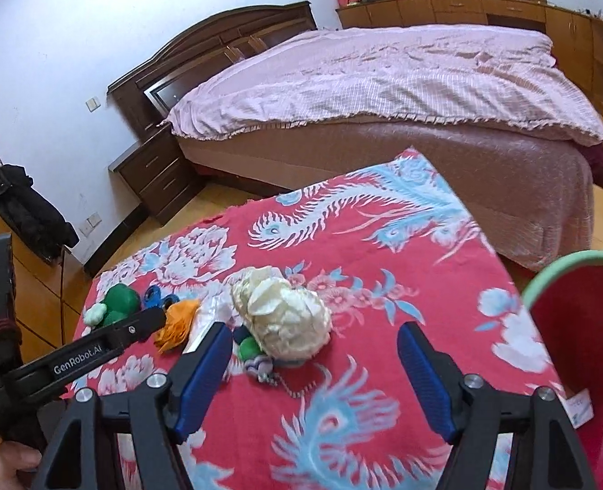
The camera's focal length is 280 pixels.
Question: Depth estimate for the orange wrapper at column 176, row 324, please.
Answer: 21.4 cm or so.

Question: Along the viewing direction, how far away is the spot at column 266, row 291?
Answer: Looks like 16.6 cm.

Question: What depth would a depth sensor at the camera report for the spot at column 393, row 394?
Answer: It's 14.9 cm away.

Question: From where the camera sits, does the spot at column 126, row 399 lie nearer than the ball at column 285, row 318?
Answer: yes

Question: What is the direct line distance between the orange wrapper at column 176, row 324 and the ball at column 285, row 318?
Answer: ~11.5 cm

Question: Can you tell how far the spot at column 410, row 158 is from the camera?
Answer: The camera is 30.5 cm from the spot at column 410, row 158.

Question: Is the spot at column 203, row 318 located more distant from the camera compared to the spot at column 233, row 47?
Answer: no

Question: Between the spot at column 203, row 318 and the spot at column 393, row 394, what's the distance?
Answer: The distance is about 15.6 cm.

